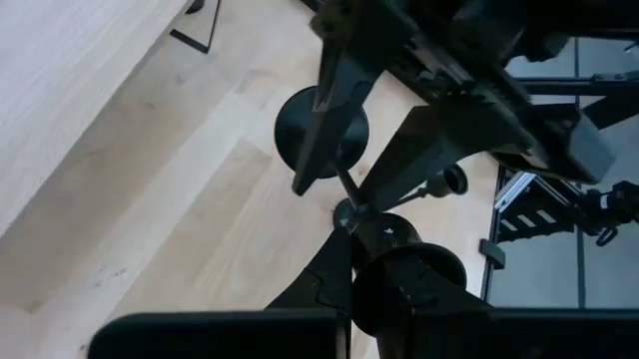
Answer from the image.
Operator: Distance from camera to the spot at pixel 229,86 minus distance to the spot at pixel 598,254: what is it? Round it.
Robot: -65 inches
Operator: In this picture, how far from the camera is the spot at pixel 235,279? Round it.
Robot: 13 inches
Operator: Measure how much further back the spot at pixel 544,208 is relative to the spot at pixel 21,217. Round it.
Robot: 20 inches
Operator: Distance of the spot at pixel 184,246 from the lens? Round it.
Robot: 13 inches
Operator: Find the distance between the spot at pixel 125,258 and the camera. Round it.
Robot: 12 inches
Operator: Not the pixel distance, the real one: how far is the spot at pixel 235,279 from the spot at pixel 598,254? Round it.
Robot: 102 inches
